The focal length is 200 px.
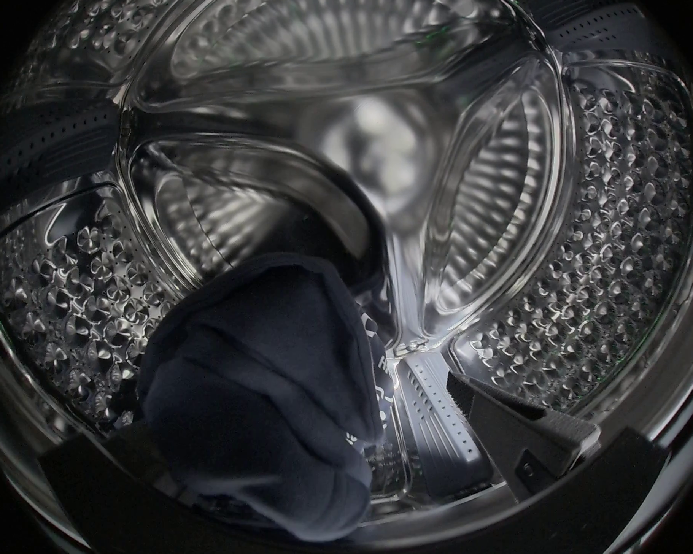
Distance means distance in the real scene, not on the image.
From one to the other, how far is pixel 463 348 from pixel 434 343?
0.047m

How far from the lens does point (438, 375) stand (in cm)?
20.8

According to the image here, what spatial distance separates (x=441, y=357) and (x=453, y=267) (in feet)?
0.412

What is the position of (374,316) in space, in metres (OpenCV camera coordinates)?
(0.032, 0.046, 0.220)

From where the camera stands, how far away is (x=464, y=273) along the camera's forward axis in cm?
21.6

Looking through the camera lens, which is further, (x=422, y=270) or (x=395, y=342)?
(x=395, y=342)

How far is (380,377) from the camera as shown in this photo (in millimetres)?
179

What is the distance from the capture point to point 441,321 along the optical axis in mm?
246

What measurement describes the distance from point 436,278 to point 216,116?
0.251 metres

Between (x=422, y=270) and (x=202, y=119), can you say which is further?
(x=422, y=270)

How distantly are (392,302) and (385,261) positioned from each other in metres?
0.053

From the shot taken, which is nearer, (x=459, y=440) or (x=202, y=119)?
(x=202, y=119)

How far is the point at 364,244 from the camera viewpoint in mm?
174

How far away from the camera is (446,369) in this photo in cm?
22.2

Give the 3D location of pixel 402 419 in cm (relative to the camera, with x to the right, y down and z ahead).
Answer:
(6.3, 16.4, 18.9)

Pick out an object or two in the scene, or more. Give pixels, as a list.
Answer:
- garment (267, 389)
- drum (609, 178)

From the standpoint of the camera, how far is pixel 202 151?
0.125 metres

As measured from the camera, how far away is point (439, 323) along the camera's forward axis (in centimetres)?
24.6
